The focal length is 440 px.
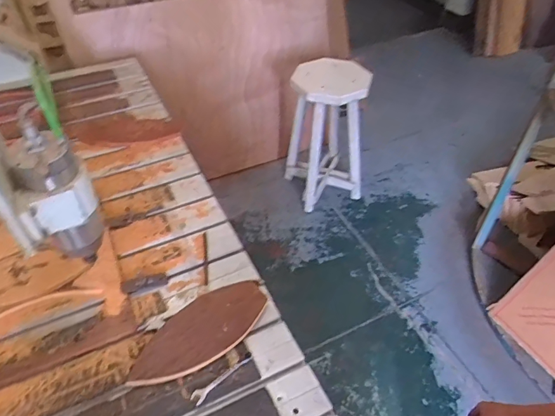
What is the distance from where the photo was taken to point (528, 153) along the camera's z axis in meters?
2.127

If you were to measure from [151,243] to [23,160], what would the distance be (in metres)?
0.349

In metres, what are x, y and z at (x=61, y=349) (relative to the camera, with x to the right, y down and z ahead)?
(-0.413, 0.270, 0.834)

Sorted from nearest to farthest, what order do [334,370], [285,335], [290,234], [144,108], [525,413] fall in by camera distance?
[525,413] < [285,335] < [144,108] < [334,370] < [290,234]

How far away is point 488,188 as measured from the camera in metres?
1.962

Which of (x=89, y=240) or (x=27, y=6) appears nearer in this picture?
(x=89, y=240)

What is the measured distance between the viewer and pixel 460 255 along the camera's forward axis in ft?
6.168

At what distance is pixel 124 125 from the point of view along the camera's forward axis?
4.340 ft

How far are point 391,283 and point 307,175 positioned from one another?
0.679m

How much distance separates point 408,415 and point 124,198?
1.160m

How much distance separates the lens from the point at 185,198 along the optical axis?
1.141m

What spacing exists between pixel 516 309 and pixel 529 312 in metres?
0.044

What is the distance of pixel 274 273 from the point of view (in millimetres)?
1797

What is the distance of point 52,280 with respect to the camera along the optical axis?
0.929m

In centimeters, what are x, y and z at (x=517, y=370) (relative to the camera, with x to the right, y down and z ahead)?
(85.1, 57.4, 154.7)

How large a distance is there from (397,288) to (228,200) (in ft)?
2.860

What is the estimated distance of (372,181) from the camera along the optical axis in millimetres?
2311

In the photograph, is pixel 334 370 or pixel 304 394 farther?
pixel 334 370

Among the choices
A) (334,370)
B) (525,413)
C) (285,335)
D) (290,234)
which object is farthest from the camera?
(290,234)

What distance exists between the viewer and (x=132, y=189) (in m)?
1.123

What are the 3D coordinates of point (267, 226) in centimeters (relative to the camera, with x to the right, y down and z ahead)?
(-4.5, 8.5, 206.3)

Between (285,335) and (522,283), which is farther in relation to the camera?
(522,283)

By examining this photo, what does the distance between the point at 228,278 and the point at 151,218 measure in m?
0.260
